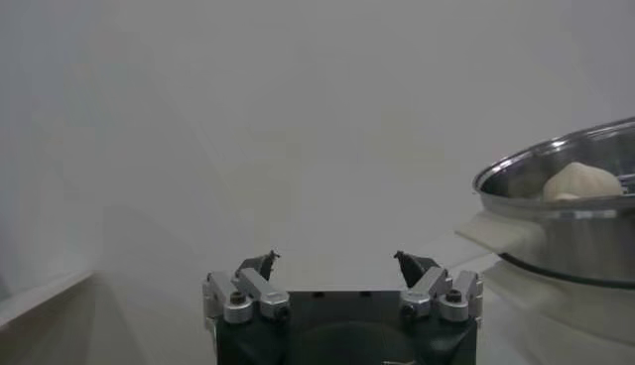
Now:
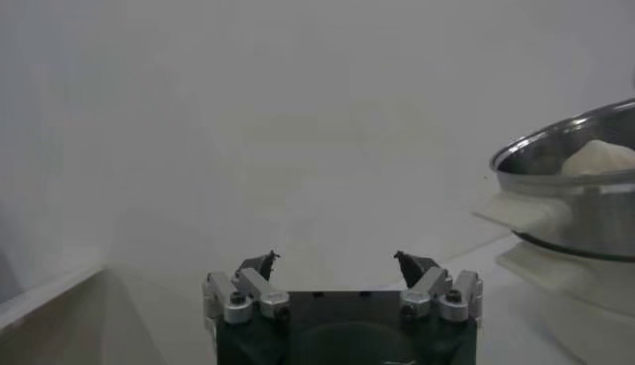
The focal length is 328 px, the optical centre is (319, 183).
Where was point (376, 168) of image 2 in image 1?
[366, 180]
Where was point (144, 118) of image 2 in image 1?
[138, 125]
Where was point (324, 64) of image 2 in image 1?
[318, 78]
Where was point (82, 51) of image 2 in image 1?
[79, 57]
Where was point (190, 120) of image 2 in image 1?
[185, 129]
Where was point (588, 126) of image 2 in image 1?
[568, 148]
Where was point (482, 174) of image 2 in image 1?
[468, 190]
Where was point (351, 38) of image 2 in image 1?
[345, 53]
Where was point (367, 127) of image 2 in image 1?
[359, 140]
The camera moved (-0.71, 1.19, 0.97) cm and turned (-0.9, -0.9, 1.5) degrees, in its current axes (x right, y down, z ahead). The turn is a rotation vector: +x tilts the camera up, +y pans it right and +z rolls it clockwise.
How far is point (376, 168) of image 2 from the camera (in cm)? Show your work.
In image 1: (366, 180)
Lens distortion: small
Without the rotation = (366, 180) rotated by (0.9, 0.9, -1.5) degrees = (371, 174)
Shift in y = 174 - 168 = 6 px, too small to triangulate
Depth by eye ≈ 63.8 cm
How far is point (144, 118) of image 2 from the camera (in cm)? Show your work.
In image 1: (138, 125)
Lens distortion: small
Without the rotation = (138, 125) rotated by (0.9, 0.9, -1.5) degrees = (143, 125)
Shift in y = 125 - 118 = 7 px, too small to triangulate
Depth by eye ≈ 59.7 cm
